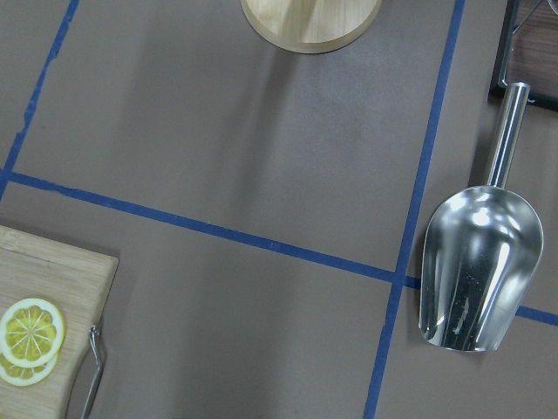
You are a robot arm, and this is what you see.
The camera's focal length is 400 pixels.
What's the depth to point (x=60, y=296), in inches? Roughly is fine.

In this image, the depth of point (x=60, y=296) is roughly 14 in.

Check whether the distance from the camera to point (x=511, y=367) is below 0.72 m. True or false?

true

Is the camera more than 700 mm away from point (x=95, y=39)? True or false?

false

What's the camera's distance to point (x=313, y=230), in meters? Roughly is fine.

Point (x=313, y=230) has a depth from the camera of 0.39 m.

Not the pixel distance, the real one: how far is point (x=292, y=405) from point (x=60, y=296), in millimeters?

Taking depth into account, point (x=292, y=405) and point (x=60, y=296) are 231 mm apart.

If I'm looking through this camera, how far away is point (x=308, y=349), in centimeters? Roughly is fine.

From the lens, point (x=308, y=349) is about 37 cm away.

